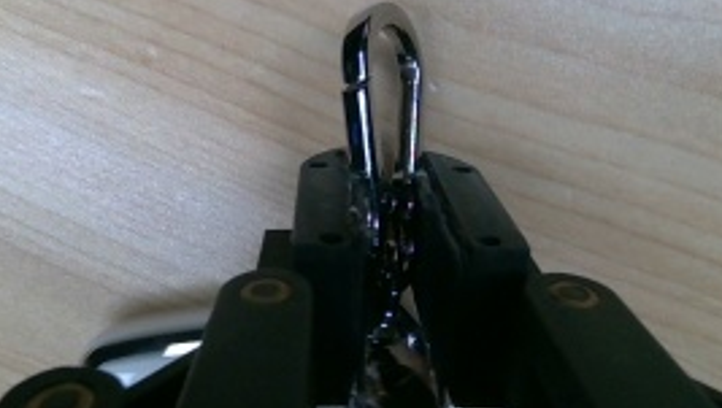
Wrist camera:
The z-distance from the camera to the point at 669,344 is 4.8 inches.
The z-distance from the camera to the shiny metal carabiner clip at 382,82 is 4.1 inches.
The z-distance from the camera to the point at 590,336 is 2.6 inches.
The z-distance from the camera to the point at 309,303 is 2.8 inches.
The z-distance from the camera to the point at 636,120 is 4.4 inches.
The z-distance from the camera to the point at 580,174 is 4.4 inches.
